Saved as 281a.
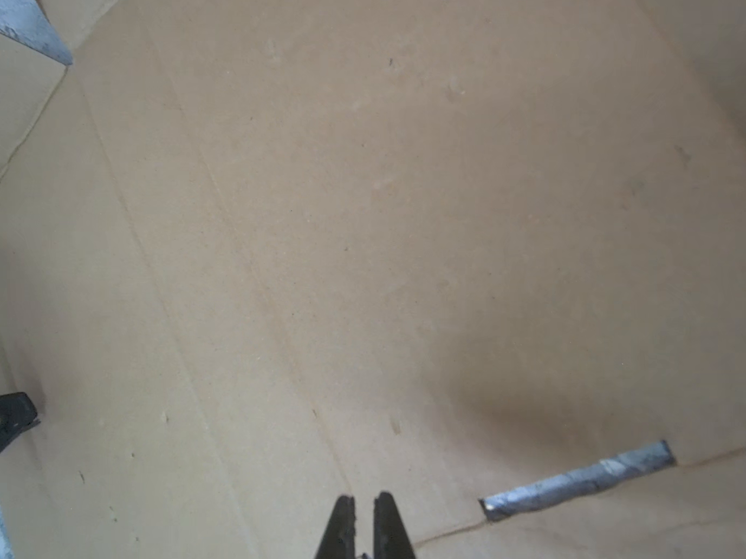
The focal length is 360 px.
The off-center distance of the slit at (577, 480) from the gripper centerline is 0.07 metres to the right.
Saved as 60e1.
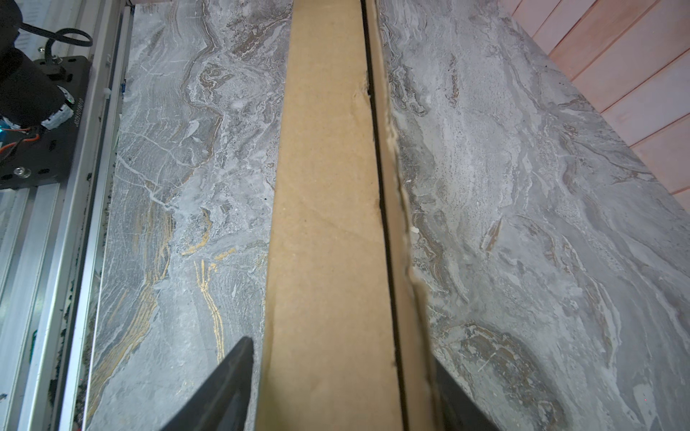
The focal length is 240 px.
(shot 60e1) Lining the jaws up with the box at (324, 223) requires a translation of 0.00 metres to the left and 0.03 metres up.
